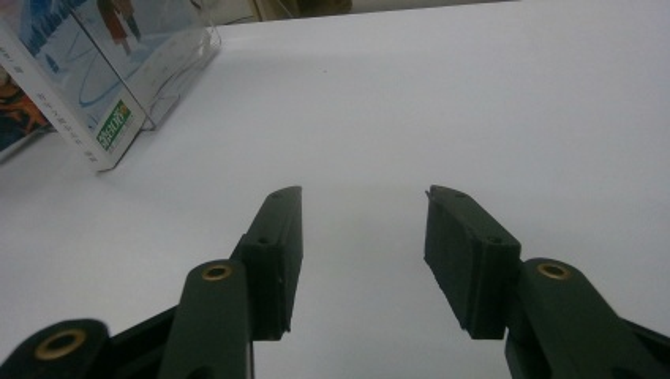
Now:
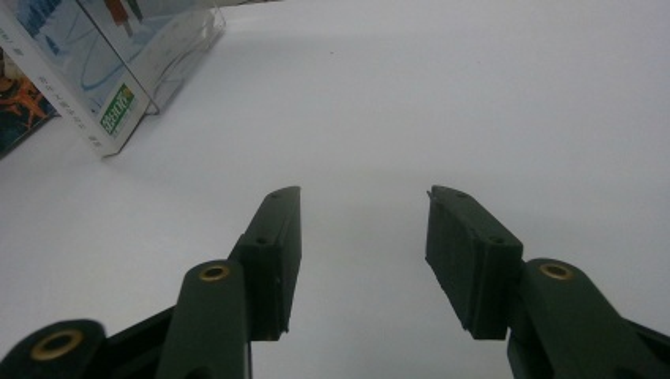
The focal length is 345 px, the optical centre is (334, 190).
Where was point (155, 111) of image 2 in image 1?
[151, 127]
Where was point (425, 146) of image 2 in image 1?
[416, 161]
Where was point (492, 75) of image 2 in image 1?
[479, 93]
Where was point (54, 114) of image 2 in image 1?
[51, 129]
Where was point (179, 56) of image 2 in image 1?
[175, 73]
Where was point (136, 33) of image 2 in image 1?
[134, 52]
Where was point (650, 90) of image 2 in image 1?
[628, 109]
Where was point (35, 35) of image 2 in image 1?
[36, 54]
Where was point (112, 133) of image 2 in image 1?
[108, 148]
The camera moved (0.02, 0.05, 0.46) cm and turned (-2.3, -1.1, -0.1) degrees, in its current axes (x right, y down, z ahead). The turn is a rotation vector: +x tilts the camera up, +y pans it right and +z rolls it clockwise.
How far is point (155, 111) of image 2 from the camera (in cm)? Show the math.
Same point in image 1: (151, 127)
Lens distortion: small
With the camera's turn undone = (151, 127) rotated by (2.3, 1.1, 0.1) degrees = (158, 113)
Shift in x = 158 − 155 = 3 px, too small to triangulate
Depth ≈ 29.2 cm
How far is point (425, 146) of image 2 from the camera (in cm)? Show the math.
Same point in image 1: (416, 161)
Lens distortion: small
With the camera's turn undone = (416, 161) rotated by (2.3, 1.1, 0.1) degrees = (423, 147)
Shift in x = 423 − 425 = -2 px, too small to triangulate
Depth ≈ 21.1 cm
